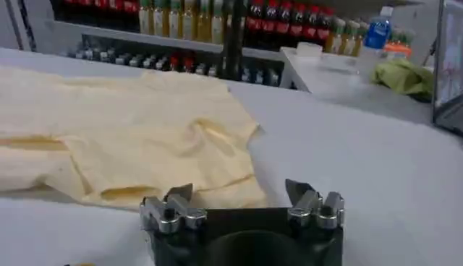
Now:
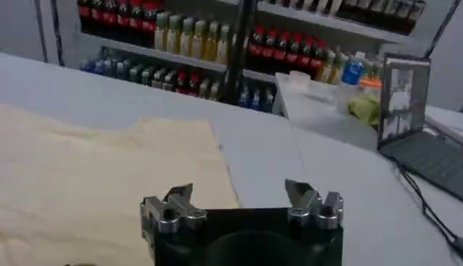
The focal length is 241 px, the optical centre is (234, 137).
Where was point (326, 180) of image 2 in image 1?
[386, 167]
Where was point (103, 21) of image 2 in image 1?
[79, 4]
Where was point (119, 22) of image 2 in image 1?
[97, 5]
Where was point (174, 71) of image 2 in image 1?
[166, 58]
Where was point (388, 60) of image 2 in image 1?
[445, 1]
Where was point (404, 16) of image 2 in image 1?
out of view
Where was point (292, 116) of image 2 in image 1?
[313, 90]
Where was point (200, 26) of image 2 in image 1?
[190, 2]
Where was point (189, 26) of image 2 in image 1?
[178, 2]
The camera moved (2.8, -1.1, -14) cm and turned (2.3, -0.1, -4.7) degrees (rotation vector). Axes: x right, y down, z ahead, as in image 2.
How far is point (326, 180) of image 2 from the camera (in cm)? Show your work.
Match in image 1: (386, 167)
Lens distortion: small
Corrected for the turn = (386, 167) rotated by (-2.3, 0.1, 4.7) degrees = (384, 189)
Disparity in x = 384 - 326 = 58 px
Pixels from centre = 384 - 234 = 150 px
Depth = (focal length × move right - pixels from centre × move ahead) / disparity = (241 × 2.8 - 150 × (-14)) / 58 = (674.8 - (-2100)) / 58 = 2774.8 / 58 = 47.8 cm
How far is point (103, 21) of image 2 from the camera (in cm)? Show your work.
Match in image 1: (79, 4)
Lens distortion: small
Corrected for the turn = (79, 4) rotated by (-2.3, 0.1, 4.7) degrees = (94, 5)
Disparity in y = 5 - 21 = -16 px
Pixels from centre = 5 - 137 = -132 px
Depth = (focal length × move down - pixels from centre × move ahead) / disparity = (241 × (-1.1) - (-132) × (-14)) / (-16) = (-265.1 - 1848) / (-16) = -2113.1 / (-16) = 132.1 cm
